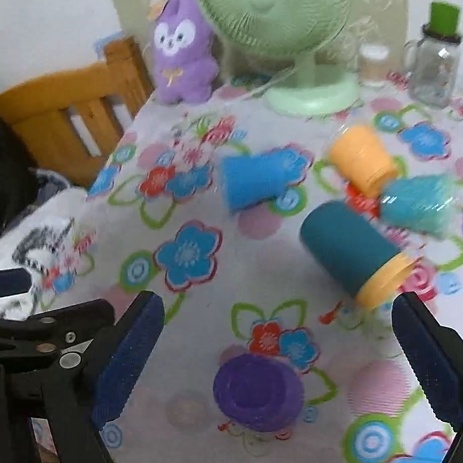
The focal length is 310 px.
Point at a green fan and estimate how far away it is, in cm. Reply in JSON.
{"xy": [279, 9], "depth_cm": 32.7}
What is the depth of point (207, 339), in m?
0.287
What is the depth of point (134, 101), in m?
0.636
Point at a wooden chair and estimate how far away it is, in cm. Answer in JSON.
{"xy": [47, 131], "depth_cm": 72.5}
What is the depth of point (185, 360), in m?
0.275
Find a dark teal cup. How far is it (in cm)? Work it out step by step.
Pixel: (350, 258)
Edge pixels: (333, 278), (375, 227)
Size in pixels = √((375 - 333)² + (278 - 227)²) = 66 px
Physical size ≈ 6.3 cm
Distance = focal length × physical size / size in pixels = 310 × 6.3 / 66 = 29.6 cm
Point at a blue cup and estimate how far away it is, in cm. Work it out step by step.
Pixel: (260, 177)
Edge pixels: (251, 155), (257, 203)
Size in pixels = √((257 - 251)² + (203 - 155)²) = 48 px
Physical size ≈ 5.5 cm
Distance = focal length × physical size / size in pixels = 310 × 5.5 / 48 = 35.5 cm
